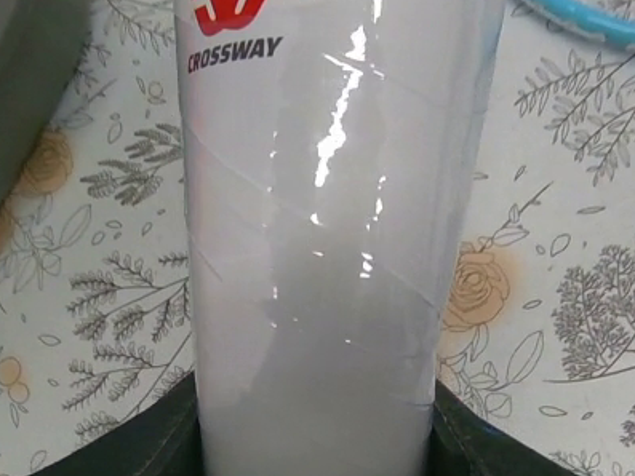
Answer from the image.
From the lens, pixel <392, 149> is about 9 cm away.
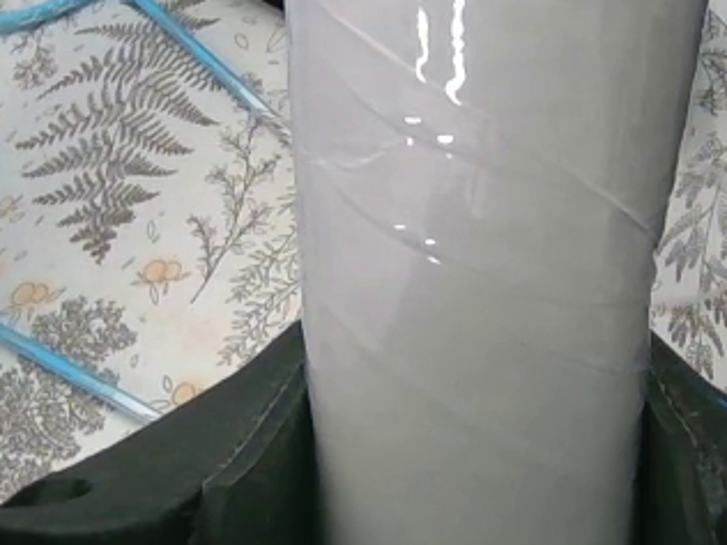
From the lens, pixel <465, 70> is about 9 cm away.
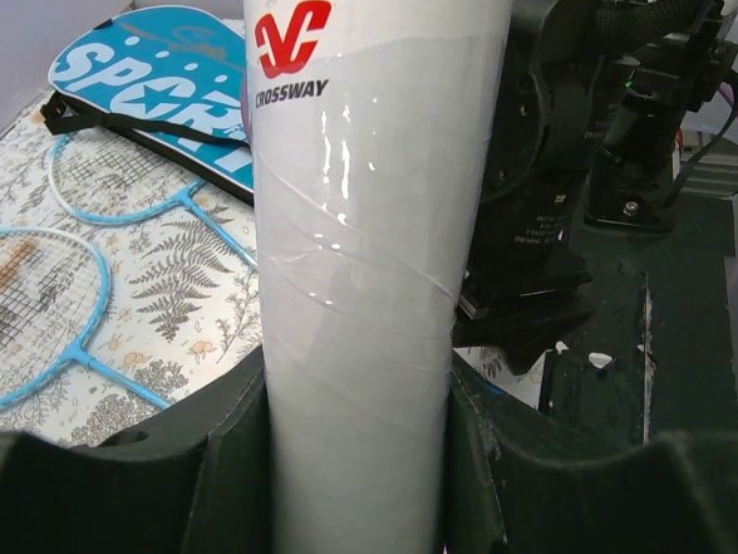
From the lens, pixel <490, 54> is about 9 cm away.
